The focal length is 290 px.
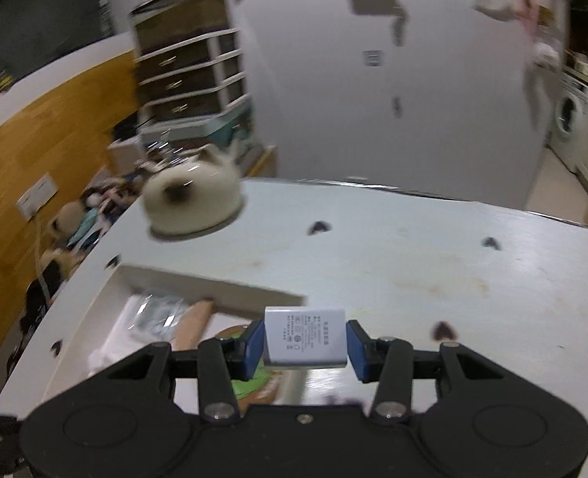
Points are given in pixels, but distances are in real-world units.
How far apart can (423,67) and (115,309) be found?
3.331 feet

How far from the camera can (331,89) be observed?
3.044 feet

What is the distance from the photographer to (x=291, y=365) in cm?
12.1

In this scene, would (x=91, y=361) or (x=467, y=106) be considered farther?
(x=467, y=106)

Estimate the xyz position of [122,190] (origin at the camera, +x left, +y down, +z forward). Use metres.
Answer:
(0.643, -0.189, 0.954)

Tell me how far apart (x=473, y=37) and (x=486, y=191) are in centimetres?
58.4

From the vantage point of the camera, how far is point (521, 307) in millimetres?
269

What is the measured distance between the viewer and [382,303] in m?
0.315

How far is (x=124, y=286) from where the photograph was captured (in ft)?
1.184

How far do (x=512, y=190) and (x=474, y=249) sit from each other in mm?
840

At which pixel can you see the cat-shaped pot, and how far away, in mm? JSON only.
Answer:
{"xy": [193, 201], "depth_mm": 412}

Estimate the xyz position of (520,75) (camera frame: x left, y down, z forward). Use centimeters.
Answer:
(-71.7, -54.4, 61.6)

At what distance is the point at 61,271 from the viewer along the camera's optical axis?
2.168 feet

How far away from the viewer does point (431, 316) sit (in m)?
0.290

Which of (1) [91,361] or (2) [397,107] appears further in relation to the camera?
(2) [397,107]

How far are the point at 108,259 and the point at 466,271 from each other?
1.851 feet

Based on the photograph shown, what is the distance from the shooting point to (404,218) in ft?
1.347

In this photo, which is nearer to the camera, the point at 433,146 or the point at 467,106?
the point at 467,106
